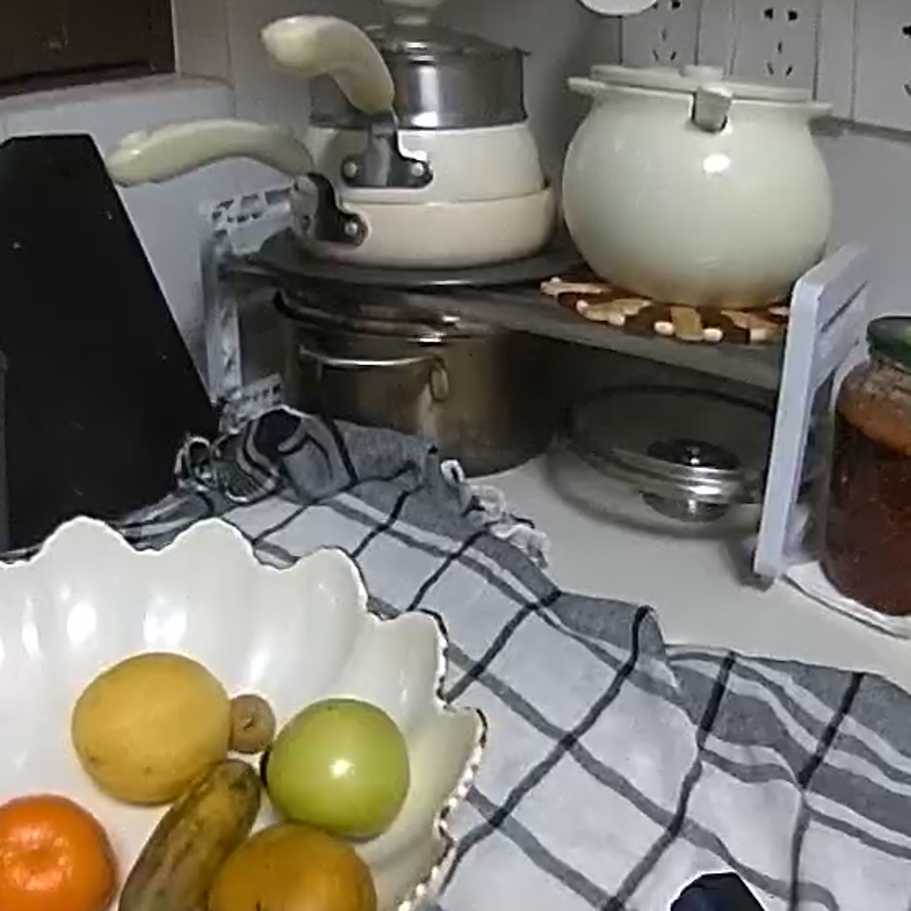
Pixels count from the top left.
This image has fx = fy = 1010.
Suppose the picture is mirrored left-to-right. Is the green apple then to the left or right of the yellow fruit near column 152, row 720?
left
If someone behind the camera can't find the green apple, should I say check to the left or right of the yellow fruit near column 152, row 720?
right
